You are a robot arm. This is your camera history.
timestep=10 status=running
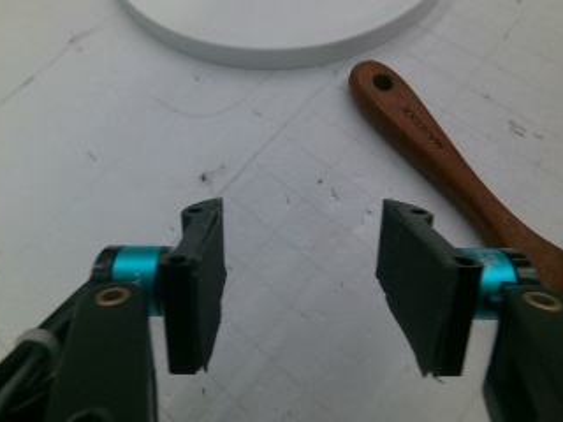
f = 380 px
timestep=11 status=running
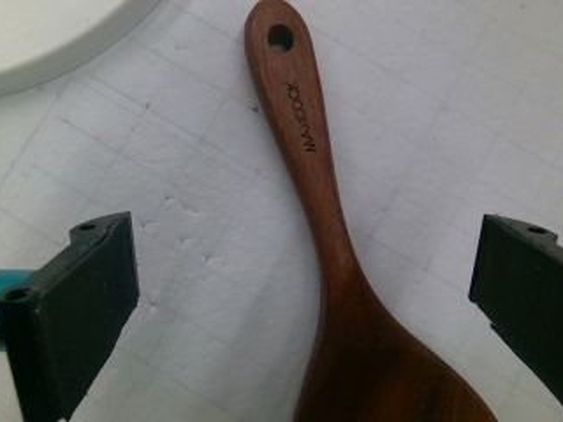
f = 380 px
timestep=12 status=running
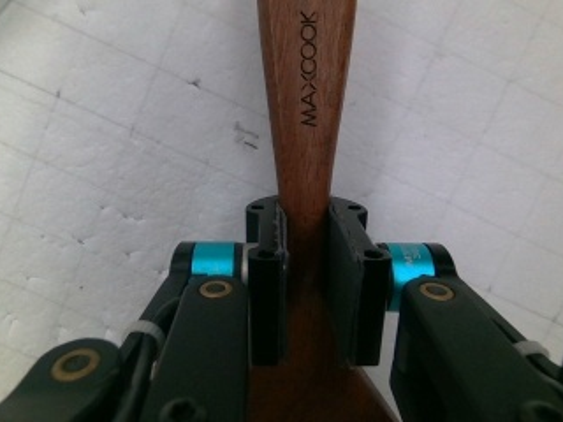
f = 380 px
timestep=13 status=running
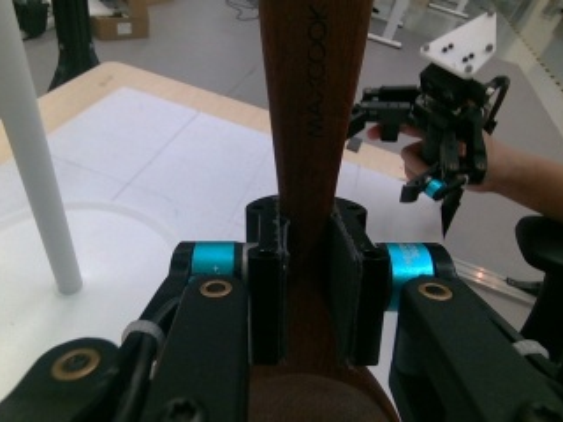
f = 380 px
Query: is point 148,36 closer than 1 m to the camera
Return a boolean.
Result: False
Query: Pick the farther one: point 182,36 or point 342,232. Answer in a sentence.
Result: In this photo, of point 182,36 and point 342,232, the more distant one is point 182,36.
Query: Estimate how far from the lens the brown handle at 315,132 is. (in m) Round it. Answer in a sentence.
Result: Looking through the camera, the brown handle at 315,132 is about 0.08 m away.
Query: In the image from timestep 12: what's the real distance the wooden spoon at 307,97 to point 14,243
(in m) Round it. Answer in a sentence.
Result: The wooden spoon at 307,97 and point 14,243 sit about 0.10 m from each other.
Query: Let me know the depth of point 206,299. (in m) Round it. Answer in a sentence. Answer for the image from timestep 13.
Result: The z-distance from the camera to point 206,299 is 0.06 m.
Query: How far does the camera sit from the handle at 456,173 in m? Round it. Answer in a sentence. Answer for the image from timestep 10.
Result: The estimated depth of the handle at 456,173 from the camera is 0.16 m.
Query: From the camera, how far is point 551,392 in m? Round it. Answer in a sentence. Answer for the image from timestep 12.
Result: The camera's distance to point 551,392 comes out to 0.05 m.
